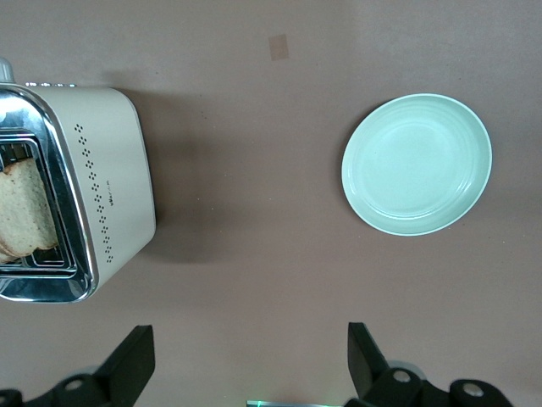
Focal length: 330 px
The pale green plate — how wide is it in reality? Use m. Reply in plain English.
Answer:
Probably around 0.197 m.
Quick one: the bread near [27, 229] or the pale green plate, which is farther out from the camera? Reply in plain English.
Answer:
The pale green plate, it's more distant.
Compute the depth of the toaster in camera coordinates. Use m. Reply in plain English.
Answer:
That's 0.351 m.
